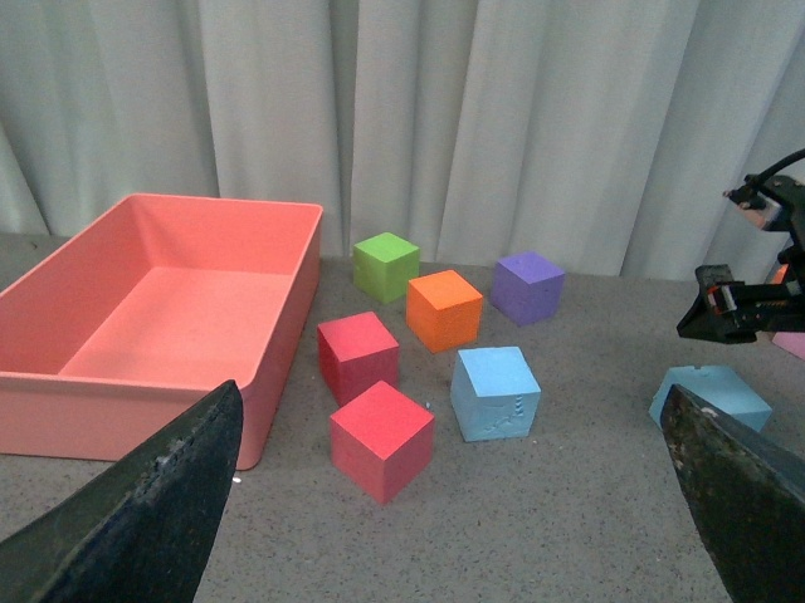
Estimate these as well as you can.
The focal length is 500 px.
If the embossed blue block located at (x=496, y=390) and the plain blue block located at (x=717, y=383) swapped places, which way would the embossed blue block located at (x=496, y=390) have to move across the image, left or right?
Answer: Right
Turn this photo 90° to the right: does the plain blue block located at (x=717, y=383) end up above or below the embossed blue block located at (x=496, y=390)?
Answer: Below
